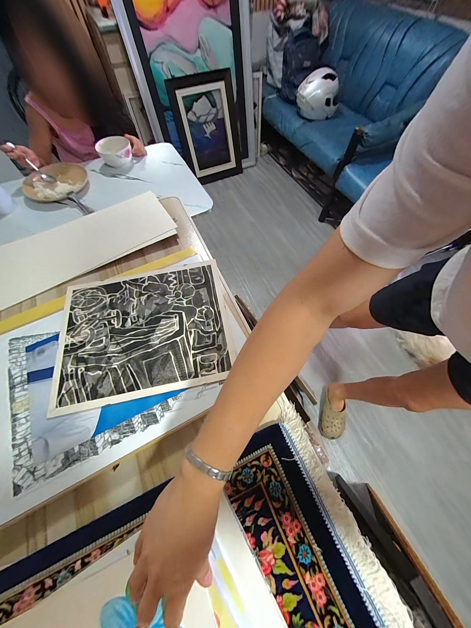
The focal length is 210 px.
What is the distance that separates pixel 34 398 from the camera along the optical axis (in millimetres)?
347

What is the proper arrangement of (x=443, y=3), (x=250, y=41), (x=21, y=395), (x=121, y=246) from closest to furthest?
(x=21, y=395) < (x=121, y=246) < (x=443, y=3) < (x=250, y=41)

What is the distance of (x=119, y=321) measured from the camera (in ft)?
1.31

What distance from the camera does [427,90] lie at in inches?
49.16

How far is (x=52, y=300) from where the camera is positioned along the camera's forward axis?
462mm

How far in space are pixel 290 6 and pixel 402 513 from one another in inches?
121.48

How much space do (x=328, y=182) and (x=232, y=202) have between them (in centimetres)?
79.1

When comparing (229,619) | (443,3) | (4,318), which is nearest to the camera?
(229,619)

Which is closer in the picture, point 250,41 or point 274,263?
point 274,263

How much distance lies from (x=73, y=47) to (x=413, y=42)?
2197 mm

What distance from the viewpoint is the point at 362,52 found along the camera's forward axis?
4.863ft

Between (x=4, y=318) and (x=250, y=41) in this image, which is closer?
(x=4, y=318)

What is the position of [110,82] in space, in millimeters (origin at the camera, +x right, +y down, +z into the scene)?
(-888, -1652, 1494)

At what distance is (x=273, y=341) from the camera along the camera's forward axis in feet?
0.77

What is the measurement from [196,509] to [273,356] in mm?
183

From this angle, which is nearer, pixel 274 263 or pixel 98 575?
pixel 98 575

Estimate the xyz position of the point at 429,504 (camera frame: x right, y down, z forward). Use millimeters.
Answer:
(803, 786, 866)

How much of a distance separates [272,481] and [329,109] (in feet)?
7.22

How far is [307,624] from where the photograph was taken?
0.24 metres

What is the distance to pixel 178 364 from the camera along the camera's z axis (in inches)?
14.36

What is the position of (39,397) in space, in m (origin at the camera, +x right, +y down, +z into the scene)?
(-0.324, 0.138, 0.347)

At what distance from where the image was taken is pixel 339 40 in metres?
1.57

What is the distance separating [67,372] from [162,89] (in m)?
1.99
